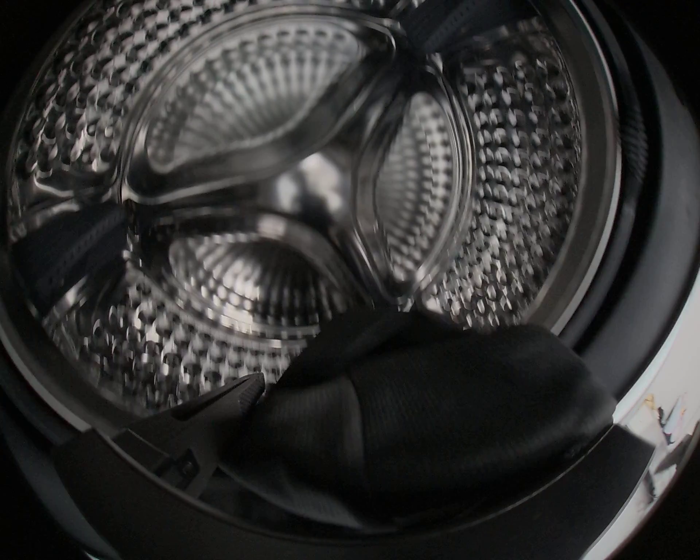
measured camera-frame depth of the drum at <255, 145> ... 151 mm.
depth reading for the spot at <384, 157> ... 197 mm.
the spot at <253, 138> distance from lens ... 148 mm.
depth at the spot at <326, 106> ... 150 mm.
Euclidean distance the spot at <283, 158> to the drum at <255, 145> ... 32 mm.
